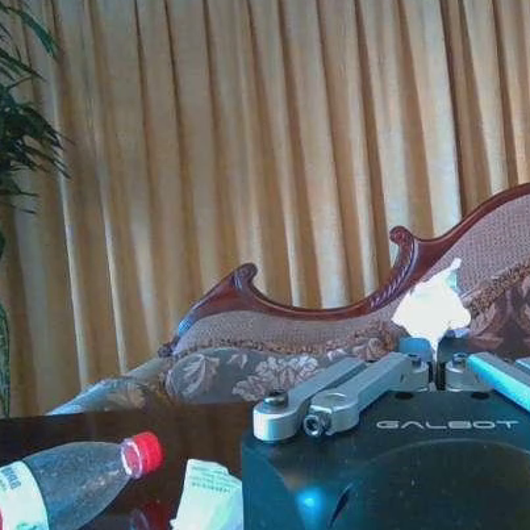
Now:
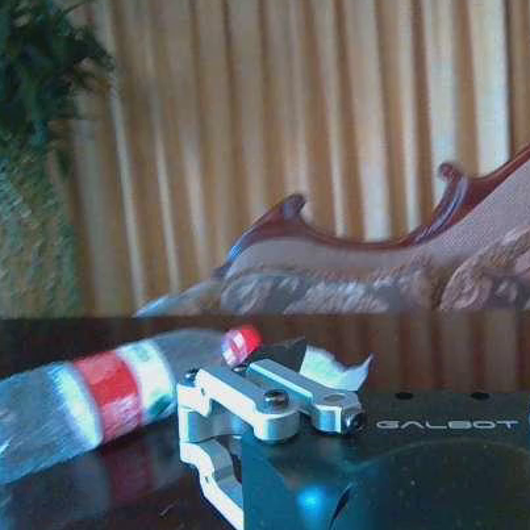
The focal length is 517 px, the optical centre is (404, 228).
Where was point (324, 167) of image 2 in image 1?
[278, 235]
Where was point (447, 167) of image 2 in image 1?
[400, 231]
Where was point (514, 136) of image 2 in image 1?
[466, 199]
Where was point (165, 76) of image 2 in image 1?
[113, 150]
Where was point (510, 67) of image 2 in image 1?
[458, 132]
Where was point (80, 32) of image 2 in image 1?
[24, 107]
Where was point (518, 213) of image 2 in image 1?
[471, 275]
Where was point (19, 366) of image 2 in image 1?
out of view
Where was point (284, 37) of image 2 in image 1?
[235, 109]
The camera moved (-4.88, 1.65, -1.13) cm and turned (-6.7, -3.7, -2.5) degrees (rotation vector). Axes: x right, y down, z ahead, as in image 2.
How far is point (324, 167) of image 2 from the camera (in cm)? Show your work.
Same point in image 1: (278, 235)
Lens distortion: small
Without the rotation = (278, 235) rotated by (6.7, 3.7, 2.5) degrees = (313, 170)
Shift in x = 313 - 324 = -11 px
Pixels from centre = 313 - 404 = -91 px
Depth = (focal length × move right - pixels from centre × move ahead) / shift = (517 × (-4.88) - (-91) × (-1.13)) / (-11) = (-2522.96 - 102.83) / (-11) = -2625.79 / (-11) = 238.7 cm
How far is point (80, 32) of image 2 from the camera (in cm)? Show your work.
Same point in image 1: (24, 107)
Lens distortion: too large to triangulate
Estimated depth ≈ 192.8 cm
